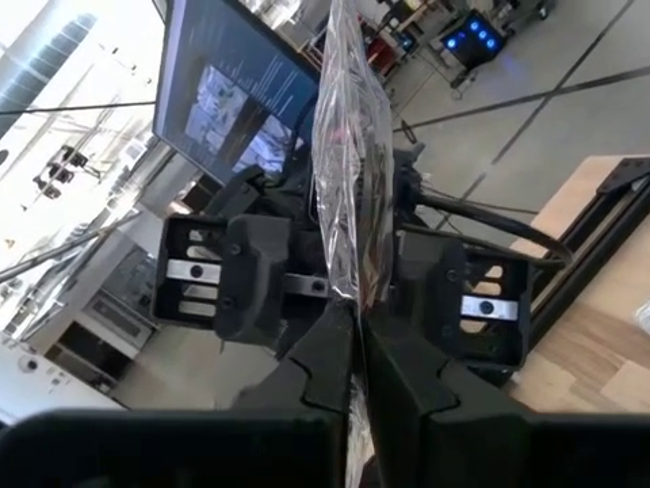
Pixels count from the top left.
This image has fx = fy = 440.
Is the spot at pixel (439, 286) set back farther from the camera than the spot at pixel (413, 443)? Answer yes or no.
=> Yes.
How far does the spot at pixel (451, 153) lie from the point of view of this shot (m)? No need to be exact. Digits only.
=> 3.52
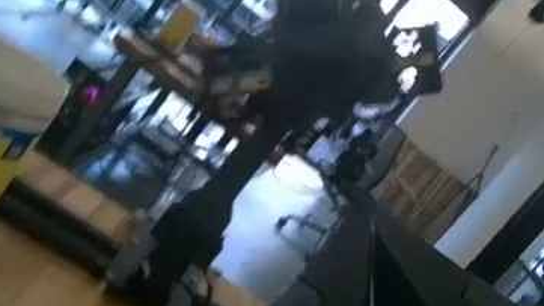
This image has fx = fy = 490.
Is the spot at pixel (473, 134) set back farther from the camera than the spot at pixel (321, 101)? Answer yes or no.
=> Yes.
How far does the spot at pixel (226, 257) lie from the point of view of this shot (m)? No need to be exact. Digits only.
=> 2.90
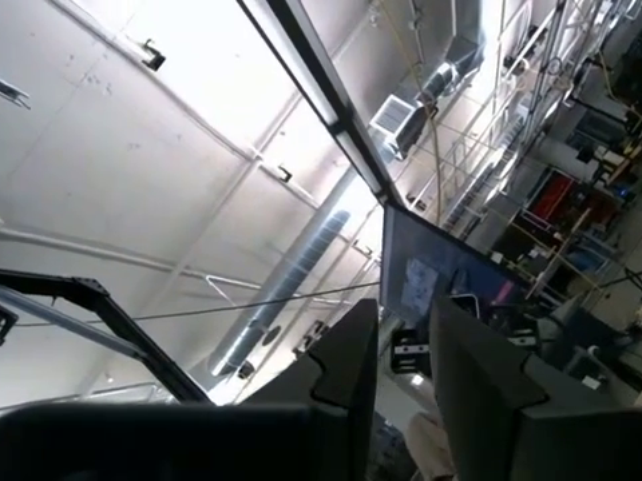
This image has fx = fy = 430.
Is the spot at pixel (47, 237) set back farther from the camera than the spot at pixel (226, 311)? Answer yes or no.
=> No.
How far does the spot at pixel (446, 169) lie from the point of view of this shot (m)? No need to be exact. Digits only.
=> 5.05
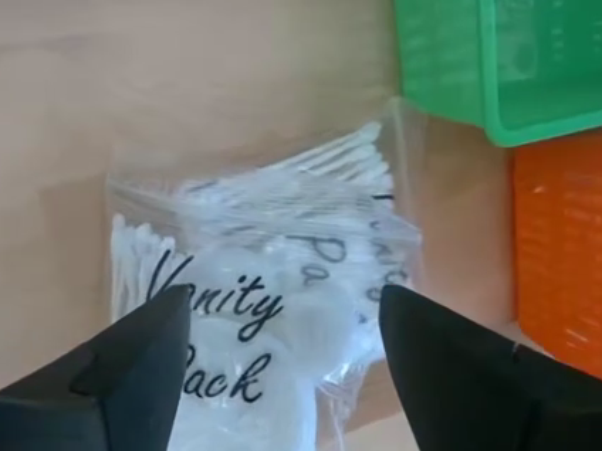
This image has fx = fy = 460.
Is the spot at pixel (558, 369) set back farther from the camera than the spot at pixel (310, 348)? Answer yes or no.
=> No.
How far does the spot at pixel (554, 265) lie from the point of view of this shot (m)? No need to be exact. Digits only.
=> 0.20
